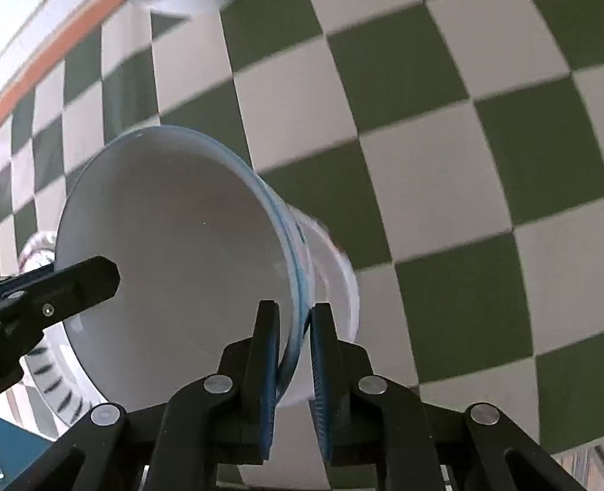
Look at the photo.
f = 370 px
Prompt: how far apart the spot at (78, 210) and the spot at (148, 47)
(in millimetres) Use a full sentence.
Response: The segment joining the spot at (78, 210) and the spot at (148, 47) has a length of 222 mm.

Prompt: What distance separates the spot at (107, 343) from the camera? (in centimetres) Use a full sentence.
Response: The spot at (107, 343) lies at roughly 15 cm from the camera.

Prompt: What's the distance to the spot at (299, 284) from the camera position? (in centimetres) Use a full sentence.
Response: The spot at (299, 284) appears at a camera distance of 10 cm.

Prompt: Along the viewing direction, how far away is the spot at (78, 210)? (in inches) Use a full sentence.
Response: From the lens, the spot at (78, 210) is about 5 in away.

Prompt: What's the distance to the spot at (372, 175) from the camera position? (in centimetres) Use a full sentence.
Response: The spot at (372, 175) is at a depth of 22 cm.

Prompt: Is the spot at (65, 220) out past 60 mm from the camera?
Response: Yes.

